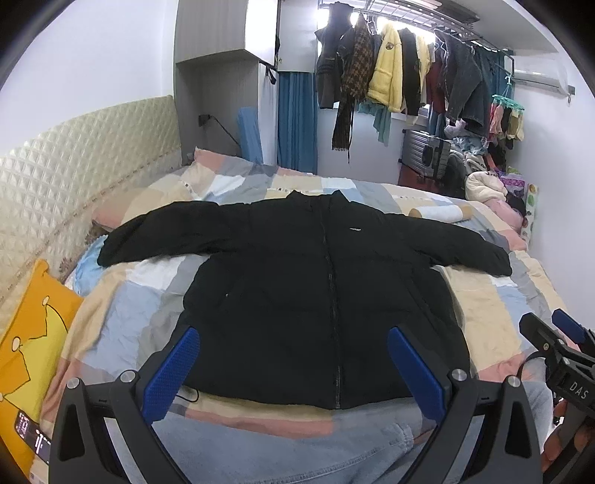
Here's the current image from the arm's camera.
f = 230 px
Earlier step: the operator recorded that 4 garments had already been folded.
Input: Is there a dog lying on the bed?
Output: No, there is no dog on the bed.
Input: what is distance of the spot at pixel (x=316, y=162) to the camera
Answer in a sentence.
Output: It's roughly 237.3 centimeters from the lens.
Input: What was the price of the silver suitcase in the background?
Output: The photo cannot show that.
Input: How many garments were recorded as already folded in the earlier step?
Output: 4 garments
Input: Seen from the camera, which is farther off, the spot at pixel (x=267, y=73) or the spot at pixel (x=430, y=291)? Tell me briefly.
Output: The spot at pixel (x=267, y=73), I'd say.
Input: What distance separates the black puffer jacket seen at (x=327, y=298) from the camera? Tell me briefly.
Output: Approximately 43.5 centimeters.
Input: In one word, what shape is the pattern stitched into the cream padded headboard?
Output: Diamond
